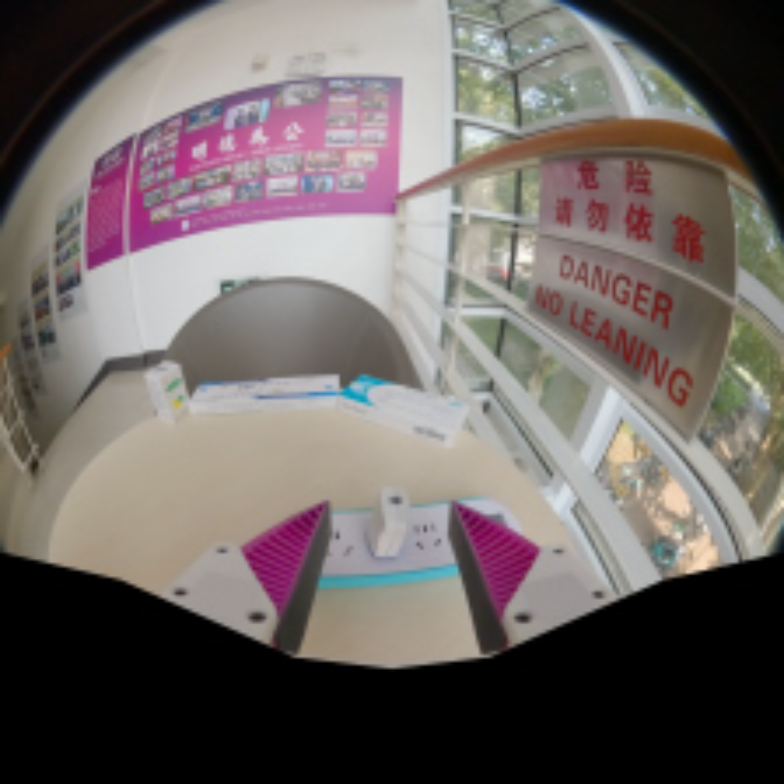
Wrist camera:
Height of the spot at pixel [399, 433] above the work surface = 0.0 centimeters
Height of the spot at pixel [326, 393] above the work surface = 1.8 centimeters
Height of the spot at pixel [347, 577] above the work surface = 2.4 centimeters
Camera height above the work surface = 22.9 centimeters
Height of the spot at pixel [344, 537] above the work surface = 2.8 centimeters
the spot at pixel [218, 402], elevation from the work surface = 1.7 centimeters
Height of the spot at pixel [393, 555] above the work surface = 3.0 centimeters
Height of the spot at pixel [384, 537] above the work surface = 5.5 centimeters
